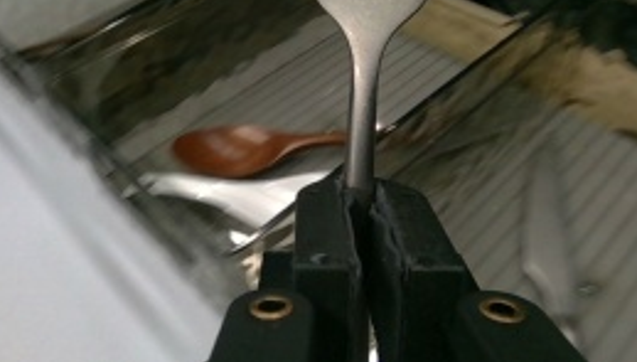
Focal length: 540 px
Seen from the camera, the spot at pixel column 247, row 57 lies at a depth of 37 cm.
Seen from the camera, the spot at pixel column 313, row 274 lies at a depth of 7 cm.
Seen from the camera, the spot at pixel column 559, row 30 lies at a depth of 31 cm.
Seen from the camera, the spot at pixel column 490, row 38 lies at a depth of 36 cm.
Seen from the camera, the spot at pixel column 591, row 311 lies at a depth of 25 cm.
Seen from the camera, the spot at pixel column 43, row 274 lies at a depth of 28 cm.
